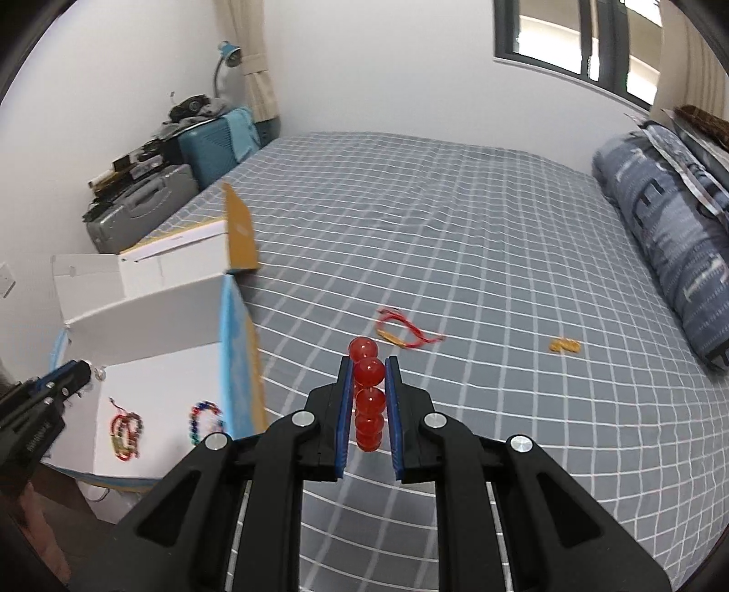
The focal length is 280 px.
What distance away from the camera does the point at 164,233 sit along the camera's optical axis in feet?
2.152

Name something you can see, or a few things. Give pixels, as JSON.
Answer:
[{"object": "rolled blue patterned duvet", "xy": [670, 237]}, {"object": "red bead bracelet", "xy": [368, 371]}]

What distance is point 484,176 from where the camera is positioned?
80.1cm

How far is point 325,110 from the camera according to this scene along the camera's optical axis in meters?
1.035

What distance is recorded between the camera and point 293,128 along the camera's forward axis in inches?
44.76

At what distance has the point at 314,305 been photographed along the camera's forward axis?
43.8cm

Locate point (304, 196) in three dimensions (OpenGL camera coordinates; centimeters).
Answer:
(-19.5, 28.7, -75.7)

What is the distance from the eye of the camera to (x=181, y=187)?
0.811 m

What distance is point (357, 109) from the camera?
3.261ft

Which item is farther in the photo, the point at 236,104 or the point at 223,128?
the point at 236,104

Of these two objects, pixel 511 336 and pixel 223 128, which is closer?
pixel 511 336

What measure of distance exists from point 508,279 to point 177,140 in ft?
3.983

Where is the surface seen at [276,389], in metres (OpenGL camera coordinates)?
(-0.121, -0.118, -0.328)

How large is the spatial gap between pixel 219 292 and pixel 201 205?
65.2 cm

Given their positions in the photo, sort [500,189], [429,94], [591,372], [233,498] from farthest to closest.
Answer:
[429,94]
[500,189]
[591,372]
[233,498]

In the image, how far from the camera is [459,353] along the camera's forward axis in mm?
366

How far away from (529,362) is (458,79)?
1.010m

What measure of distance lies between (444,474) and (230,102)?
4.920 feet
